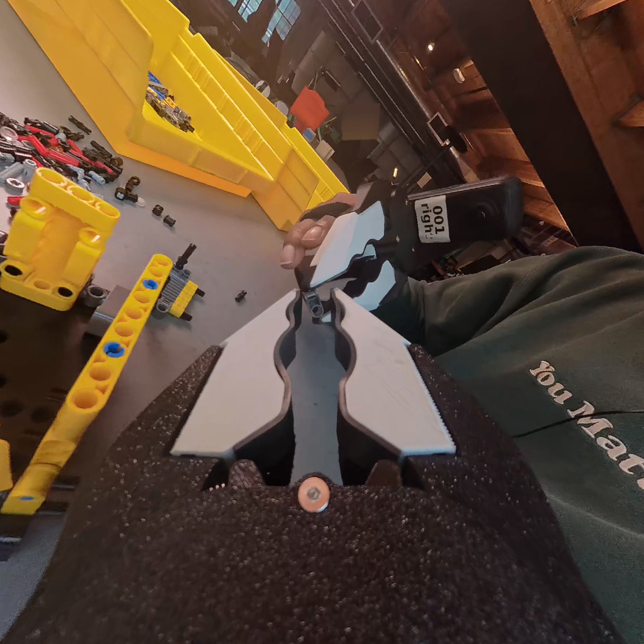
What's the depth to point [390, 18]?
4.135 m

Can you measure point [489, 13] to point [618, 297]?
4.210 m

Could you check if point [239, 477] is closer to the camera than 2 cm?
no

